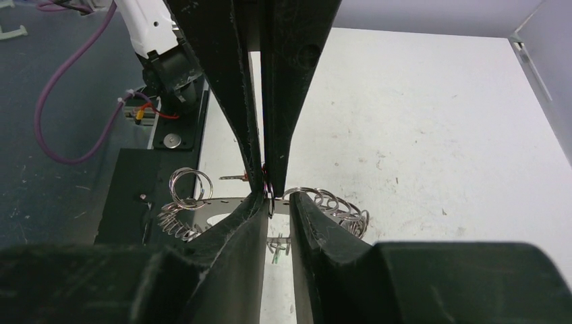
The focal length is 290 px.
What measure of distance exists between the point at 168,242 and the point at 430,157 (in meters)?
0.478

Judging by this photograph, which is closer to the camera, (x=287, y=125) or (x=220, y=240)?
(x=220, y=240)

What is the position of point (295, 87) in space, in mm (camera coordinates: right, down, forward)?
(4, -28, 110)

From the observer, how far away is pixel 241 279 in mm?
76

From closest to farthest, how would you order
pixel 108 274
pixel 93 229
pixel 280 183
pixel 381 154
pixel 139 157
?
1. pixel 108 274
2. pixel 280 183
3. pixel 93 229
4. pixel 139 157
5. pixel 381 154

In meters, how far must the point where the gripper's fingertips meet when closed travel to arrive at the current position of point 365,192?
0.383

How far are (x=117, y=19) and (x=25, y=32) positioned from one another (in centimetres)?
17.7

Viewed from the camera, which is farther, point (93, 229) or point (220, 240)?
point (93, 229)

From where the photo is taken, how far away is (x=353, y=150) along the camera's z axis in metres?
0.540

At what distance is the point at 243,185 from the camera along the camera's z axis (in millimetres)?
492

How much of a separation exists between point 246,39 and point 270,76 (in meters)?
0.015

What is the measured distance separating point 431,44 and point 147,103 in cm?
64.9

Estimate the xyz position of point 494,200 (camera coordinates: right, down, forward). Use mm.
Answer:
(375, 70, 515)

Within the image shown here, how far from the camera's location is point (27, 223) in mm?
436

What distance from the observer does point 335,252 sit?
72 millimetres

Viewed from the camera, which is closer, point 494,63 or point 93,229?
point 93,229

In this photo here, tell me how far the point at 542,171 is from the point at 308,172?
45.4cm

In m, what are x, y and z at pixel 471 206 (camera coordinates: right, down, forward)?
(0.327, 0.079, 0.507)

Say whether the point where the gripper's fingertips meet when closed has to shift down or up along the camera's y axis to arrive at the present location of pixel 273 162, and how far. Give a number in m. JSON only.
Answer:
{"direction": "up", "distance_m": 0.018}

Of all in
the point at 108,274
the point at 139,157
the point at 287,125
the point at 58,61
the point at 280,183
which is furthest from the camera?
the point at 58,61

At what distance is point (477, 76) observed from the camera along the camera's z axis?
2.162 feet

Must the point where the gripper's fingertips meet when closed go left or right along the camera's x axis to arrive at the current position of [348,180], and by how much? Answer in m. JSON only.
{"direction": "right", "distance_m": 0.115}

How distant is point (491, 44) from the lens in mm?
715

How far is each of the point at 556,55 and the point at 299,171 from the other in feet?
2.140

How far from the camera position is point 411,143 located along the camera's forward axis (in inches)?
21.97

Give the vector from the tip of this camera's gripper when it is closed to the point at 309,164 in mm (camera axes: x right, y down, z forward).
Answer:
(49, -13, 370)

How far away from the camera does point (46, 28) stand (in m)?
0.618
